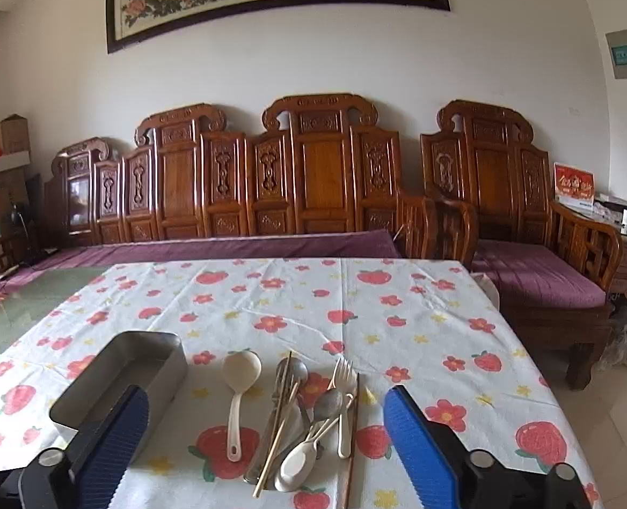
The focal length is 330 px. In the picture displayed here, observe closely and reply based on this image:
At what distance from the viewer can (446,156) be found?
1.384 metres

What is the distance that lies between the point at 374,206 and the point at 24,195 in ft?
6.889

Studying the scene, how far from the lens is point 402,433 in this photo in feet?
0.321

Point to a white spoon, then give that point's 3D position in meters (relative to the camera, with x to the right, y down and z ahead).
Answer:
[298, 464], at (-0.009, 0.203, 0.276)

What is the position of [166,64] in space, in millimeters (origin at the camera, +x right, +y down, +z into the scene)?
(-711, -1032, 1403)

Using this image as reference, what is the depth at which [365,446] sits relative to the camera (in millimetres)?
313

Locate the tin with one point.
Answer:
(123, 386)

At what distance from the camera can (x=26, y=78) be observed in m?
1.409

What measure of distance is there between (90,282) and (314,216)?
963 mm

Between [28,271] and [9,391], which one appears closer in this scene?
[9,391]

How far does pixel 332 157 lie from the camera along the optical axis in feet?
4.711

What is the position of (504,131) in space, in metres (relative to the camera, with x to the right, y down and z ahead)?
(0.924, -0.615, 1.319)

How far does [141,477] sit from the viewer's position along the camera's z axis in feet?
0.836

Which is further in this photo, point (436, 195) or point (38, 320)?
point (436, 195)

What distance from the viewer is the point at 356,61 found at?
135.2cm

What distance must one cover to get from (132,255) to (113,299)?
76.8 centimetres

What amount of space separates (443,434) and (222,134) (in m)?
1.592

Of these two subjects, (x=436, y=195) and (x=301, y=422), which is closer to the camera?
(x=301, y=422)

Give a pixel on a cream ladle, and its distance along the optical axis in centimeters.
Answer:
(240, 392), 38.7 centimeters

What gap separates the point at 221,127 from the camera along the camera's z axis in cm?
146.6
